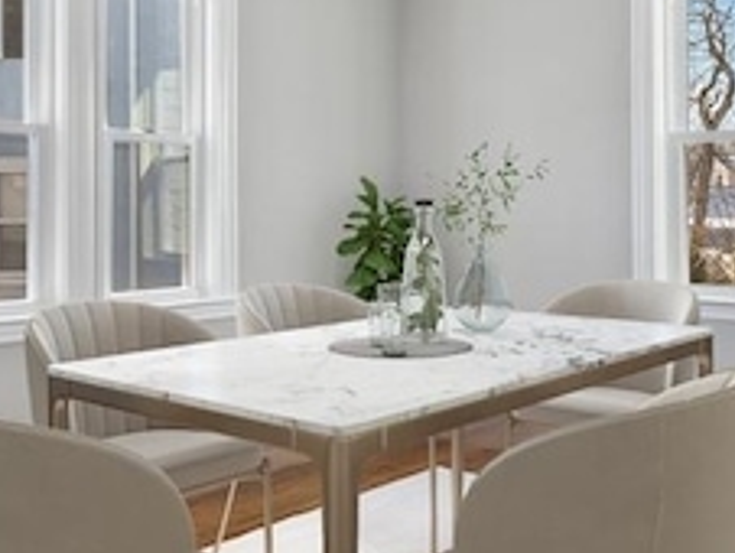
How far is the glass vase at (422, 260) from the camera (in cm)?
234.6
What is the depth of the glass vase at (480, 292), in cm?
257.4
